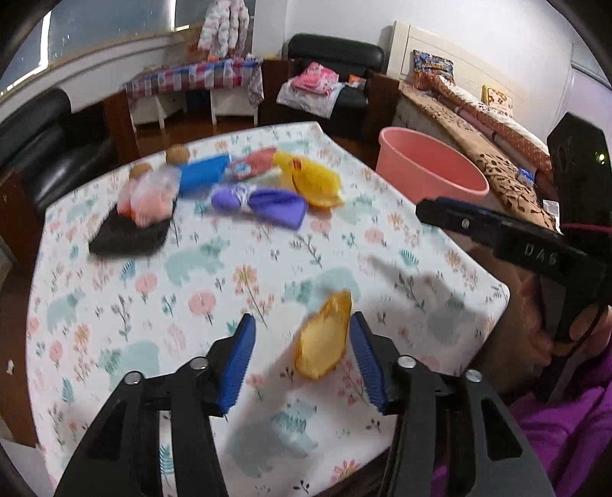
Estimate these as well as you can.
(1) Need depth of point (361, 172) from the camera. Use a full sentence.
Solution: Point (361, 172) is at a depth of 31.0 cm.
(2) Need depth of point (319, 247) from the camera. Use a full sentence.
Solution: Point (319, 247) is at a depth of 22.4 cm.
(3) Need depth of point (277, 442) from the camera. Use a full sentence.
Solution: Point (277, 442) is at a depth of 11.6 cm.
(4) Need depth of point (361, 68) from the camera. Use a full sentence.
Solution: Point (361, 68) is at a depth of 139.9 cm.
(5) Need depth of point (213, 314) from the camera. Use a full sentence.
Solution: Point (213, 314) is at a depth of 16.9 cm.
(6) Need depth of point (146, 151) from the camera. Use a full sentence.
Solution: Point (146, 151) is at a depth of 127.6 cm.
